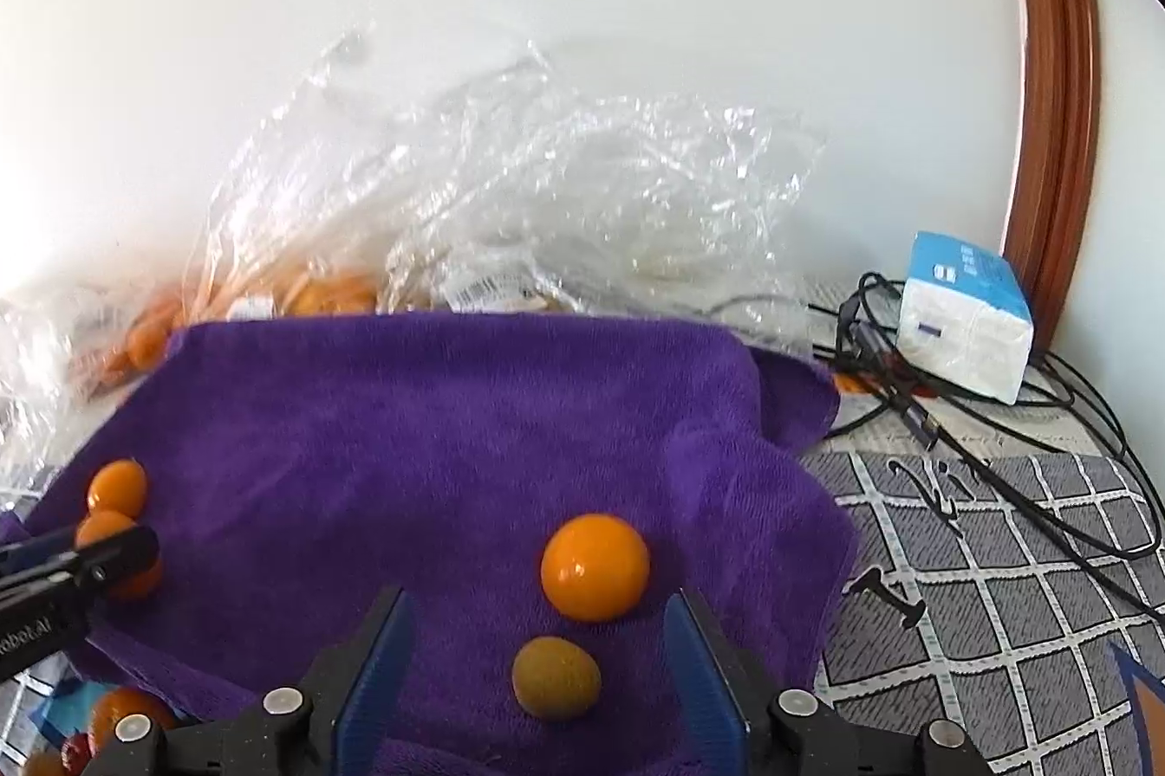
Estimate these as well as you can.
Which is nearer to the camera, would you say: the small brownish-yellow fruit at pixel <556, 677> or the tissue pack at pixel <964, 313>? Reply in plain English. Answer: In this photo, of the small brownish-yellow fruit at pixel <556, 677> and the tissue pack at pixel <964, 313>, the one closer to the camera is the small brownish-yellow fruit.
